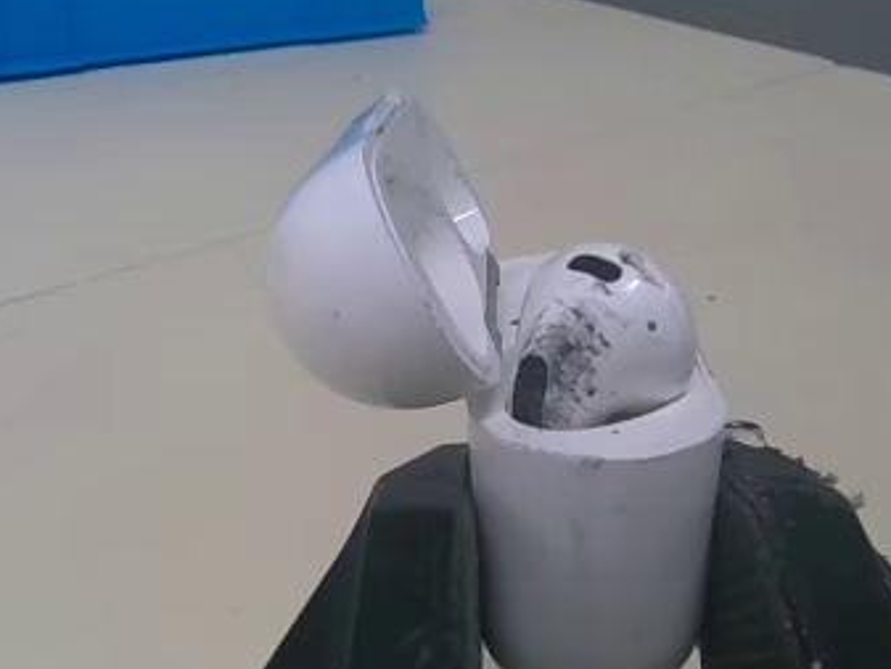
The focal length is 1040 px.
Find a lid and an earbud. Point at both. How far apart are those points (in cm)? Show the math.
Lid: pixel (384, 278), depth ≈ 7.2 cm
Earbud: pixel (609, 350), depth ≈ 7.5 cm
Offset in the image plane ≈ 1.7 cm
Depth offset = 7.5 − 7.2 = 0.3 cm
Straight-line distance = √(offset in the image plane² + depth offset²) = √(1.7² + 0.3²) = 1.7 cm
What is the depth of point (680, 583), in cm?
7.9
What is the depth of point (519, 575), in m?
0.079
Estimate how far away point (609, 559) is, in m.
0.076
